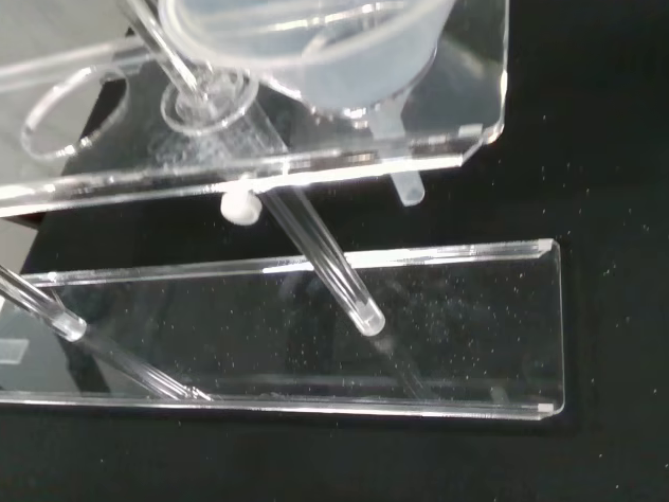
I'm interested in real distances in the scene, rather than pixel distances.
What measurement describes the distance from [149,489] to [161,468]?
0.040 feet

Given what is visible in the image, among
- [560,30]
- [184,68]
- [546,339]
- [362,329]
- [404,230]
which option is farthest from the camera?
[560,30]

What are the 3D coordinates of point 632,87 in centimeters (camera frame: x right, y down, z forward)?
(18.0, -9.9, 39.4)

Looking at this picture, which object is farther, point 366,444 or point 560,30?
point 560,30

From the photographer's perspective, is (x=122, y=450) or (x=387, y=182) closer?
(x=122, y=450)

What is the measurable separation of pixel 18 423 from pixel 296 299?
0.201 metres

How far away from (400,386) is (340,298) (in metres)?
0.057

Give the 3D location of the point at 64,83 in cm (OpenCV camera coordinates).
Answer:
(-10.7, -6.7, 25.9)

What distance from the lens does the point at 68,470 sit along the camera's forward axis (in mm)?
388

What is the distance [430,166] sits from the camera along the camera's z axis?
0.180 meters

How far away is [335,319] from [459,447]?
0.103 metres

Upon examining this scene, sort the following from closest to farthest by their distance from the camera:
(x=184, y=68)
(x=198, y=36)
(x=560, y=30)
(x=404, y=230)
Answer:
(x=198, y=36) → (x=184, y=68) → (x=404, y=230) → (x=560, y=30)

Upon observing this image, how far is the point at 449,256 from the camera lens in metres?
0.369

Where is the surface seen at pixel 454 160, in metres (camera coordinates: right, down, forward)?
(0.032, -0.024, 0.174)

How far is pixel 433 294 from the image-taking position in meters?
0.359

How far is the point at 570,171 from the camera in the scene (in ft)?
1.234

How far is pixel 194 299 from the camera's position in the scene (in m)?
0.423

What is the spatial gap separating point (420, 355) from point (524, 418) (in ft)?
0.201

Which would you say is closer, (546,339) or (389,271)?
(546,339)

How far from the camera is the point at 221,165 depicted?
19.9cm

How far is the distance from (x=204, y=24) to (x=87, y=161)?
6.7 cm

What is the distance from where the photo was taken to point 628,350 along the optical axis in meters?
0.309

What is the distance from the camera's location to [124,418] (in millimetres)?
393
